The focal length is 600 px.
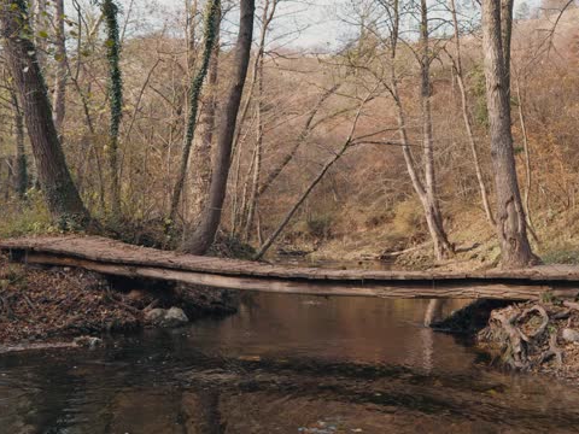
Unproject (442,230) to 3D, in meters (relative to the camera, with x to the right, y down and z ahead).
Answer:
(5.44, 0.49, 21.07)

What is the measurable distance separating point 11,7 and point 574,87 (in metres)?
19.5

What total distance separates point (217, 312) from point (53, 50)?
6.97m

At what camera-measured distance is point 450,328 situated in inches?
417

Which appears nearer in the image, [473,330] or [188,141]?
[473,330]

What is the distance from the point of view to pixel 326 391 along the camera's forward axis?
6.87 meters

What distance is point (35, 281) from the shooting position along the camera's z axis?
404 inches

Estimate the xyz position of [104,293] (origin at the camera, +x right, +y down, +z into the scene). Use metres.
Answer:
(-3.24, 1.34, 10.65)

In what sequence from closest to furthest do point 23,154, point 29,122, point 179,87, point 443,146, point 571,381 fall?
point 571,381
point 29,122
point 179,87
point 443,146
point 23,154

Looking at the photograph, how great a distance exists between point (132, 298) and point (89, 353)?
2675 mm

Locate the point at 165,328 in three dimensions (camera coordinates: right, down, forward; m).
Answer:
(-2.16, 1.96, 10.59)

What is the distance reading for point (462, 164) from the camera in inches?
880

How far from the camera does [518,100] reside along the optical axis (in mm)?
18559

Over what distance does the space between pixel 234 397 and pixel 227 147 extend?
6.54m

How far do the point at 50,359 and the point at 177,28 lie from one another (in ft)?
41.7

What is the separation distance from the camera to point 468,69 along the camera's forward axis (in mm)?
24600

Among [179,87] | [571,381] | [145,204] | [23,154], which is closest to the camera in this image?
[571,381]

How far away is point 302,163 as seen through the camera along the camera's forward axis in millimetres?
26659

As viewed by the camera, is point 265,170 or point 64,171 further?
point 265,170

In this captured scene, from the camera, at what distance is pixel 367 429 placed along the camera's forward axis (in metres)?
5.55

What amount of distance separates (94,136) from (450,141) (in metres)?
12.4

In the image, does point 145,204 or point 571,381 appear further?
point 145,204

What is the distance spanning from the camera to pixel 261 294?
1679cm
